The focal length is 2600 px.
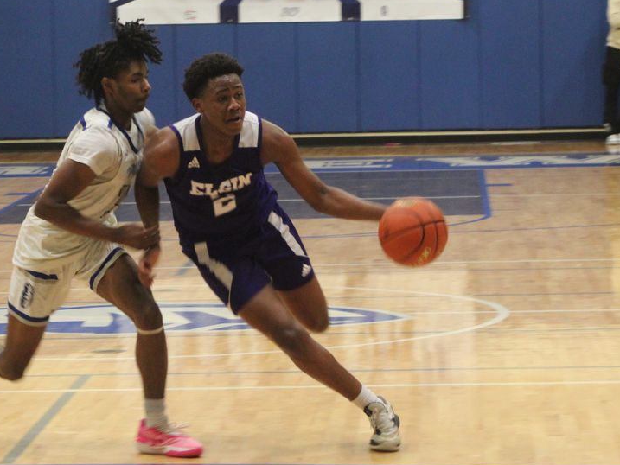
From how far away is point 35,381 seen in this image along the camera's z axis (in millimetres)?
11162

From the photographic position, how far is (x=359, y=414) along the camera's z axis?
32.5ft

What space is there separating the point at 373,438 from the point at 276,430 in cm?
70

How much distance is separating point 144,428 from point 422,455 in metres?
1.01

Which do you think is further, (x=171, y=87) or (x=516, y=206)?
(x=171, y=87)

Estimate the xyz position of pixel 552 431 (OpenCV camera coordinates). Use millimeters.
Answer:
(862, 710, 9282)

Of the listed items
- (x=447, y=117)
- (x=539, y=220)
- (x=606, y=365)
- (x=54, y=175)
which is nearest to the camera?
(x=54, y=175)

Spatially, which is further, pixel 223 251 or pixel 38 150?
pixel 38 150

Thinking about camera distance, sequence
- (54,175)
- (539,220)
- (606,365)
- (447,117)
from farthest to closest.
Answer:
(447,117)
(539,220)
(606,365)
(54,175)

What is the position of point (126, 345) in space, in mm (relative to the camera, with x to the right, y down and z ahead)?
(-883, 543, 12505)

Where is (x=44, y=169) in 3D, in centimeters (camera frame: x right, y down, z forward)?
(-291, -69, 2846)

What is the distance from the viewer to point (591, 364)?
11237 millimetres

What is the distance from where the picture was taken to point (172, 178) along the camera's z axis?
9190 mm

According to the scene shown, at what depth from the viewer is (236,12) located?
103ft

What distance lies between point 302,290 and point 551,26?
2194 centimetres

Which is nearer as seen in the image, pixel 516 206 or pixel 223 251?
pixel 223 251

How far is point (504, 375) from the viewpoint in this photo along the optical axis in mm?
10950

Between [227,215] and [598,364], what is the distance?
102 inches

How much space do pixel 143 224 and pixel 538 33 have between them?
22.5 meters

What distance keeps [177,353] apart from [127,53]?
327 cm

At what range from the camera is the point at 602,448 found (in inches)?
348

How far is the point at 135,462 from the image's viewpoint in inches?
352

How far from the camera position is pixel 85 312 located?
14259mm
